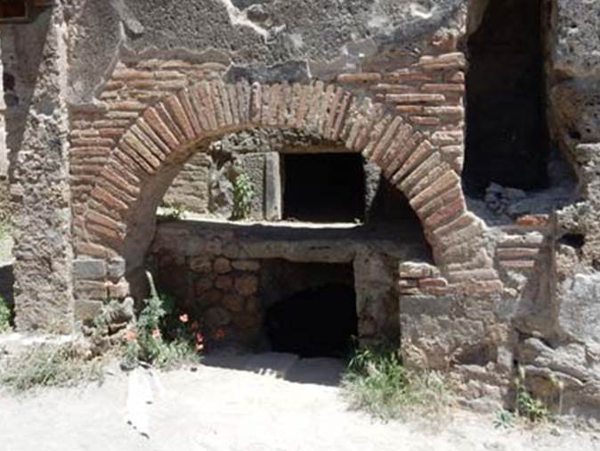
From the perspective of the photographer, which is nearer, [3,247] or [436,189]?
[436,189]

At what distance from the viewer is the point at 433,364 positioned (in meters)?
4.02

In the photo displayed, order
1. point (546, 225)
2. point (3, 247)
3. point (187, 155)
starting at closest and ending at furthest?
point (546, 225)
point (187, 155)
point (3, 247)

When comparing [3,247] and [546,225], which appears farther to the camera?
[3,247]

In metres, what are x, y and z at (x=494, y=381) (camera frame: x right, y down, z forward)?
(1.15, 0.92, 3.93)

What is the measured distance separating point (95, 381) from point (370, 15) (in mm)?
2941

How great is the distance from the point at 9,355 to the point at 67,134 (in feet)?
5.22

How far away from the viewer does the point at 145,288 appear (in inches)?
191

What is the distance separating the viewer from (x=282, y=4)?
392cm

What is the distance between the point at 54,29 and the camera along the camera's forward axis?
4252mm

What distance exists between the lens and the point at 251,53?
3.98 m

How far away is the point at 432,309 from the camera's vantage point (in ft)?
13.0

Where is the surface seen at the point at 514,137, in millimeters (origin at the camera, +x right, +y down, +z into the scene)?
(1722, -709, 5222)

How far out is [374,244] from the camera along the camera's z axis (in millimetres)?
4392

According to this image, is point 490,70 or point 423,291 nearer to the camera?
point 423,291

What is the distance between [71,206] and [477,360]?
114 inches

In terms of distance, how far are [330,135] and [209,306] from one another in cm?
186

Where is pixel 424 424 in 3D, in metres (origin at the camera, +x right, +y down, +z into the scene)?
(0.71, 1.14, 3.81)

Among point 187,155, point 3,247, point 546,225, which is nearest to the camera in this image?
point 546,225

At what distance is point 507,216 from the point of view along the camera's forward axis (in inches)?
154

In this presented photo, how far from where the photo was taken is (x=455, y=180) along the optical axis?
12.4 feet

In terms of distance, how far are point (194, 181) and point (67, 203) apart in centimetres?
422

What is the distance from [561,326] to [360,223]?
286cm
